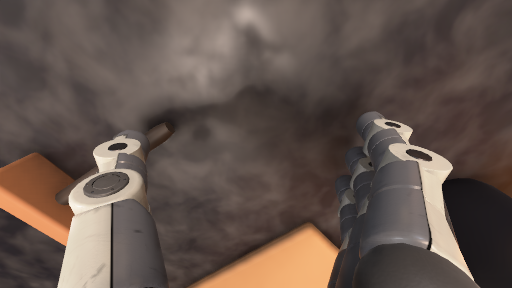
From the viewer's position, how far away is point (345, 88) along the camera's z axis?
16.6 centimetres

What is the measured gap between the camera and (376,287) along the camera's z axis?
41 millimetres

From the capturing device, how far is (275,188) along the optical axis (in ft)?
0.717

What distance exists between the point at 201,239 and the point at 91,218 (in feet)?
0.689

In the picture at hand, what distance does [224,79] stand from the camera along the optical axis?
161mm

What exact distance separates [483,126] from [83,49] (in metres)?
0.361

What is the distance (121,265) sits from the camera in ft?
0.198

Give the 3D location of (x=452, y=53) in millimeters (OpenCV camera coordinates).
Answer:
(159, -73, 155)

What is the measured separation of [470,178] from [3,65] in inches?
18.10

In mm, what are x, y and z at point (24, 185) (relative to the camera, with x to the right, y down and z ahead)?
(-202, 36, 167)

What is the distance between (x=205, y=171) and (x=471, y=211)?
0.860 ft

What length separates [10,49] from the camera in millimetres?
148

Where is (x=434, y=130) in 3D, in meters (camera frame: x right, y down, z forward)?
(0.174, -0.013, 0.187)

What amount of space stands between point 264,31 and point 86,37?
13.5 cm

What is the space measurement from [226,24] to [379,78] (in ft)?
0.436

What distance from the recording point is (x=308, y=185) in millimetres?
217

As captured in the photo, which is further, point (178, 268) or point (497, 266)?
point (178, 268)

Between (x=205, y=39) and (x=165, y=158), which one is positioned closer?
(x=205, y=39)

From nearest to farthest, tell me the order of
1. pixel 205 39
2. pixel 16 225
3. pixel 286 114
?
pixel 205 39
pixel 286 114
pixel 16 225

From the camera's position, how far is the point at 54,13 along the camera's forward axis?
5.41 inches

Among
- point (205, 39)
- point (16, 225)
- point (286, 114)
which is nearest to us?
point (205, 39)

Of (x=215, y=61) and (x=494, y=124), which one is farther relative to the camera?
(x=494, y=124)

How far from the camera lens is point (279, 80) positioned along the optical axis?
16.2 cm
